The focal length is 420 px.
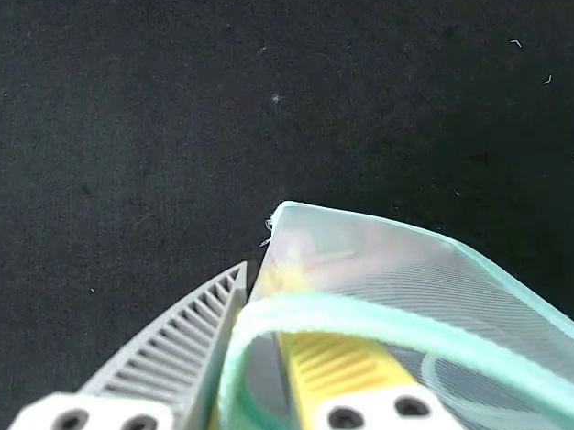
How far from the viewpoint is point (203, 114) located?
257 mm

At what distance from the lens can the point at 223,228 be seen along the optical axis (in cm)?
25.2

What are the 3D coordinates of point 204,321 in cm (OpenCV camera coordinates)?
(-2.1, 2.7, 10.5)

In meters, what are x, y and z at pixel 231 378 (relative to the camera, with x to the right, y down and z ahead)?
(-0.013, 0.038, 0.098)

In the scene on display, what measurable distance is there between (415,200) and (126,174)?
17.7 cm

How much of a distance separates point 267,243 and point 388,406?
7.06 inches

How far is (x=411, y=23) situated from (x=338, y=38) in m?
0.046

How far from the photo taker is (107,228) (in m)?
0.252

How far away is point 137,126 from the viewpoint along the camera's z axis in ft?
0.842

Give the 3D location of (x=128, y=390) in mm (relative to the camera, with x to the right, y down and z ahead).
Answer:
(-31, 34, 82)

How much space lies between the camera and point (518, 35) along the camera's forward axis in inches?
10.31

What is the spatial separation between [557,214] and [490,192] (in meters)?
0.042

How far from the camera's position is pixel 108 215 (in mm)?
252

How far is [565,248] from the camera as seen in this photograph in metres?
0.252

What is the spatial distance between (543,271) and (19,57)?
34.7 centimetres

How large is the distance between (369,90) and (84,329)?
0.225 m

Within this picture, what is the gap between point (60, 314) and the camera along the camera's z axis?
248 mm

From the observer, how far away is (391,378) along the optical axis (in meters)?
0.088
